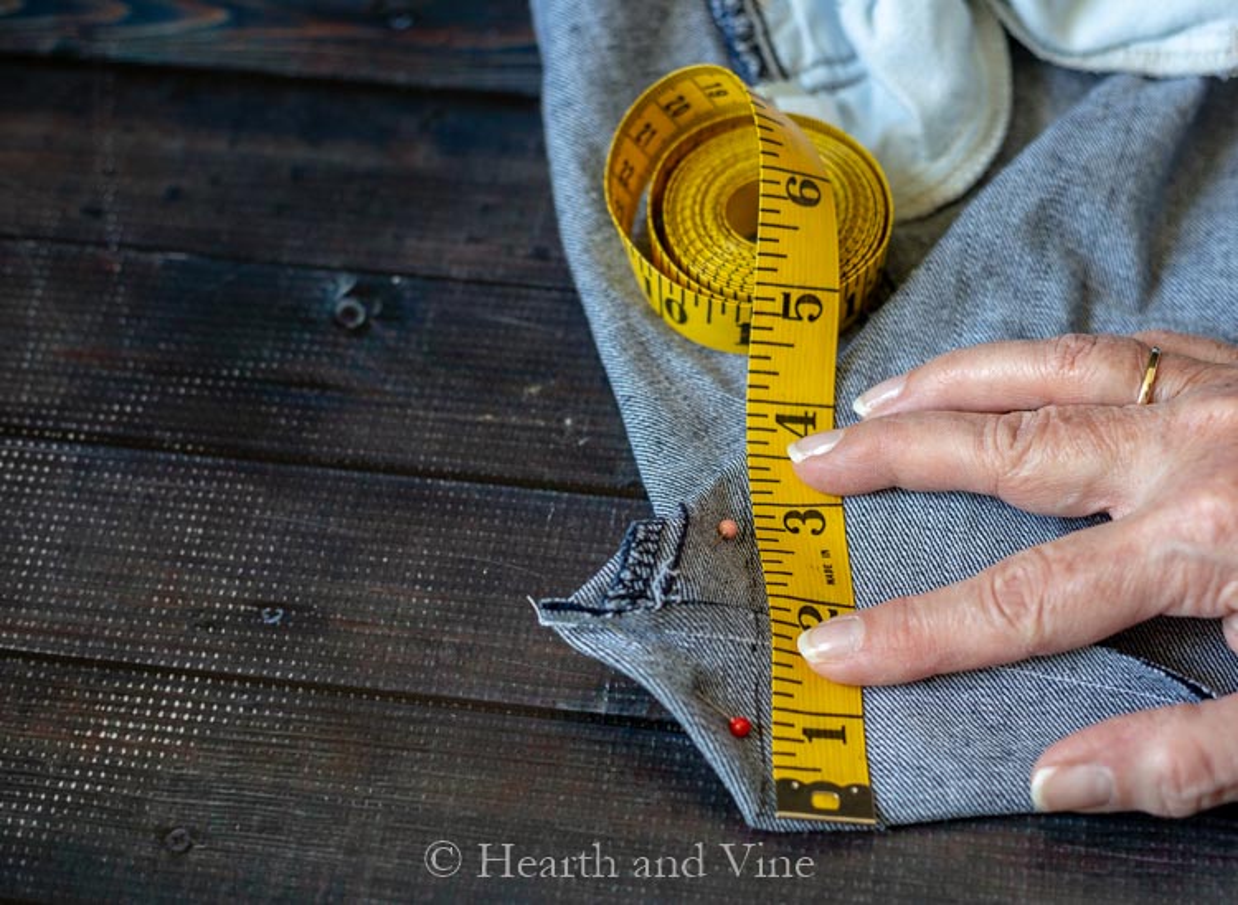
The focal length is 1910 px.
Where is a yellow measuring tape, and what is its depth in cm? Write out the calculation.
Location: (771, 304)
Opposite edges: (718, 66), (844, 819)
Span in pixels = sqrt((844 - 718)^2 + (819 - 66)^2) = 763 px
Physical span ≈ 17.3 cm
Distance = focal length * physical span / span in pixels = 1910 * 17.3 / 763 = 43.3 cm
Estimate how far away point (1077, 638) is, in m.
0.386
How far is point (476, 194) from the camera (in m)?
0.504
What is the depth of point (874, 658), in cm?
39.1
